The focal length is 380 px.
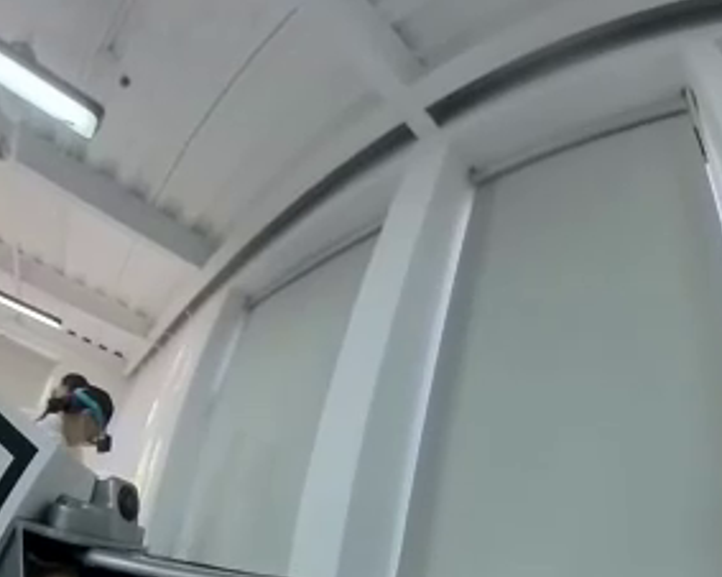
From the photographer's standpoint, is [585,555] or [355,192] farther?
[355,192]

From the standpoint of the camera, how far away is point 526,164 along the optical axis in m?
1.31

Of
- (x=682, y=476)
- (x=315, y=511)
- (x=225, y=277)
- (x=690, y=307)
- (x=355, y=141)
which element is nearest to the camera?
(x=682, y=476)

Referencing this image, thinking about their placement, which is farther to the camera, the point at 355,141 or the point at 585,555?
the point at 355,141

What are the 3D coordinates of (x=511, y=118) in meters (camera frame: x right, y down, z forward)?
(0.450, -0.591, 1.268)

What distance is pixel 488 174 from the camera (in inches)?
55.24

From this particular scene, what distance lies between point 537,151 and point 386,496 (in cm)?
118.9

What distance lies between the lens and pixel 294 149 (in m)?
1.91

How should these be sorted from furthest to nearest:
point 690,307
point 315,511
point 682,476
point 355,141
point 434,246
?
point 355,141 → point 434,246 → point 315,511 → point 690,307 → point 682,476

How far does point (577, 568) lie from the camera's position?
1.461ft

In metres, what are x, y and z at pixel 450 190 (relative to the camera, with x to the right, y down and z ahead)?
(0.279, -0.336, 1.333)

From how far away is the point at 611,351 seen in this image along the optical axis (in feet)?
2.15

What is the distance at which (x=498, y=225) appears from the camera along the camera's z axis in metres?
1.20

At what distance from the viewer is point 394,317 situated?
1009mm

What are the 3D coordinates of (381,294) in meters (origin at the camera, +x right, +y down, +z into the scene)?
(0.054, 0.016, 1.107)

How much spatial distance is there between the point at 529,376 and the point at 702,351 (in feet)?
1.22

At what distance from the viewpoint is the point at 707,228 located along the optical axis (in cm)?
64.9

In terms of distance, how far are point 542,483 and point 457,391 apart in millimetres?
343

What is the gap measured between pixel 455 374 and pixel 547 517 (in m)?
0.45

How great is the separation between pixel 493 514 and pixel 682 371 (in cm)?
46.9

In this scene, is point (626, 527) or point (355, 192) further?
point (355, 192)

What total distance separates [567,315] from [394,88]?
3.586ft

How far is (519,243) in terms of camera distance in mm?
1073
